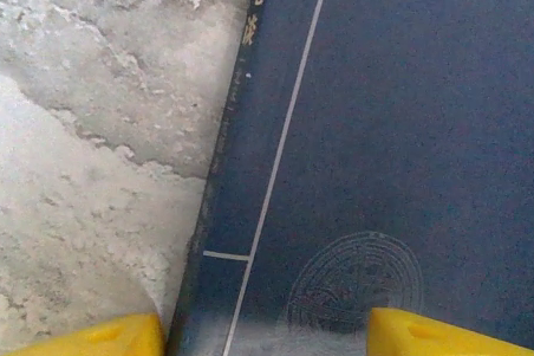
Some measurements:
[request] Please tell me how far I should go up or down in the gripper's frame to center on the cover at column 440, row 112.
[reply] Up: 4.1 cm
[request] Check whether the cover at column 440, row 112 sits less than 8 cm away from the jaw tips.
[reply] Yes
